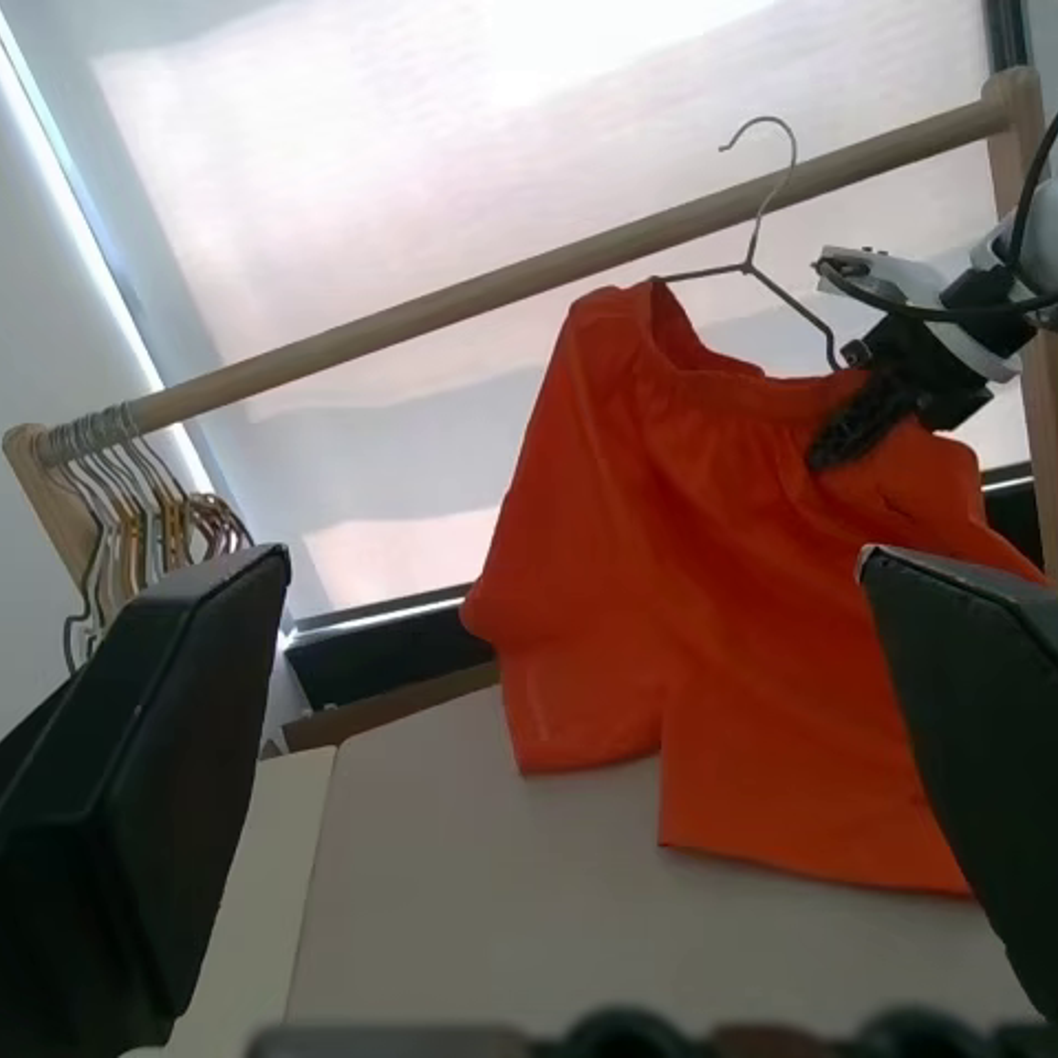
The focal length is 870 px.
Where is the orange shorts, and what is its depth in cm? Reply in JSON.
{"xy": [664, 600], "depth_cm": 57.4}
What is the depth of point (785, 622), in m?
0.540
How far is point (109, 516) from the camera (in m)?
0.677
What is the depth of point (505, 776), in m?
0.604
